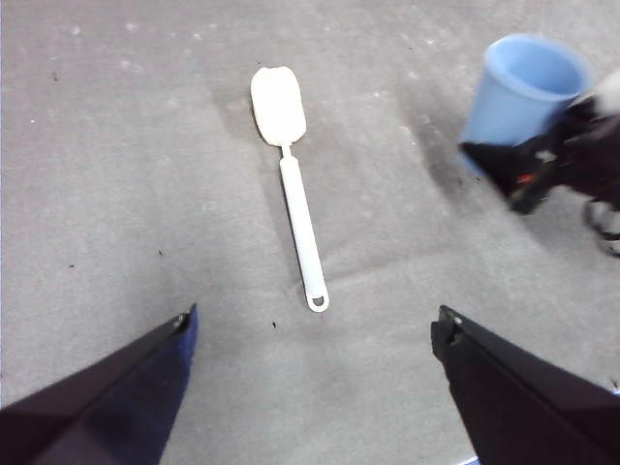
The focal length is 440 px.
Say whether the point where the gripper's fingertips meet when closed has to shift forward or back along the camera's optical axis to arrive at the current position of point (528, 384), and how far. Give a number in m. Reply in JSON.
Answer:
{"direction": "back", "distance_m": 0.047}

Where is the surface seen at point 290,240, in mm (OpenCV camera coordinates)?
(-26, 7, 427)

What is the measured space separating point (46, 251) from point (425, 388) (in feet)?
1.13

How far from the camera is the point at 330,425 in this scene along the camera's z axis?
34.4 cm

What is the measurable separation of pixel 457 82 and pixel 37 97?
513 millimetres

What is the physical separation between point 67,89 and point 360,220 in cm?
34.8

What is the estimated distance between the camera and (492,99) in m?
0.38

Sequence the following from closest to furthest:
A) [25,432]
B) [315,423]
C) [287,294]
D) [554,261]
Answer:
[25,432], [315,423], [287,294], [554,261]

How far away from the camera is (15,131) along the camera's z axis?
1.444 feet

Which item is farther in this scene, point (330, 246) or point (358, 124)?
point (358, 124)

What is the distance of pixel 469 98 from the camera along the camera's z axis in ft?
1.95

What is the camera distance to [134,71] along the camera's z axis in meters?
0.51

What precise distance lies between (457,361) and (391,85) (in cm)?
52.2

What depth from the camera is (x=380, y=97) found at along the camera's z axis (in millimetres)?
564

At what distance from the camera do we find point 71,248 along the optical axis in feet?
1.26

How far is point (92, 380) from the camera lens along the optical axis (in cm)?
8.8

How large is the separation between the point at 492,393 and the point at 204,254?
336 millimetres

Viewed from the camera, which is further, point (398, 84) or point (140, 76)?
point (398, 84)

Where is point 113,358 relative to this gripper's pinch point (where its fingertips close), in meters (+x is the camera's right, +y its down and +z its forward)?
(-0.045, 0.001, -0.035)

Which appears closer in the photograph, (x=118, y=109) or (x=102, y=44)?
(x=118, y=109)

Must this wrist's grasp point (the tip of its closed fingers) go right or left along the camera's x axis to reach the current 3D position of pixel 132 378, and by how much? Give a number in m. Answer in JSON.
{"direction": "left", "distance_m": 0.039}

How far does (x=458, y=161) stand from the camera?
0.53 meters

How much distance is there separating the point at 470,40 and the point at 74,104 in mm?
549

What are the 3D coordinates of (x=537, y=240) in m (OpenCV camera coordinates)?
(0.239, 0.008, 0.481)

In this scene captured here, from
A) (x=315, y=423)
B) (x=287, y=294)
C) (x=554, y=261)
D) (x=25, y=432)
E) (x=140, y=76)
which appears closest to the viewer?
(x=25, y=432)

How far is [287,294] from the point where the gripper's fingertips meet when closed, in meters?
0.27

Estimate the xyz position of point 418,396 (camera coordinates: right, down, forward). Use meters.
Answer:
(0.085, 0.136, 0.368)
